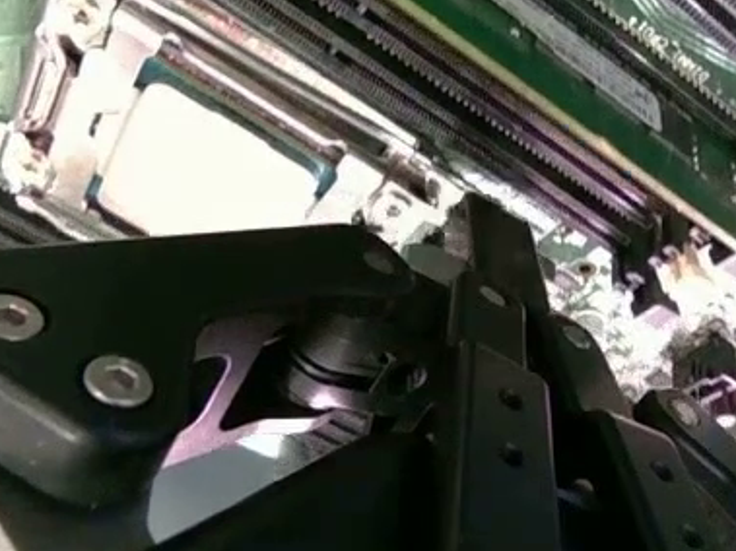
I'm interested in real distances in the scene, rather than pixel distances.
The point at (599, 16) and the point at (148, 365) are 9.4 centimeters apart.
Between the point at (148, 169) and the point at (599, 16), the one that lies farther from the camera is the point at (148, 169).
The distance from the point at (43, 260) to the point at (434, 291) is 5.9 centimeters.
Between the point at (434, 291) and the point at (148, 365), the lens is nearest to the point at (148, 365).
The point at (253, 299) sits 9.7 centimeters from the camera.
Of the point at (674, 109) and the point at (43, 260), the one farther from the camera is the point at (674, 109).
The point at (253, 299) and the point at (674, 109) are 7.9 centimeters apart.
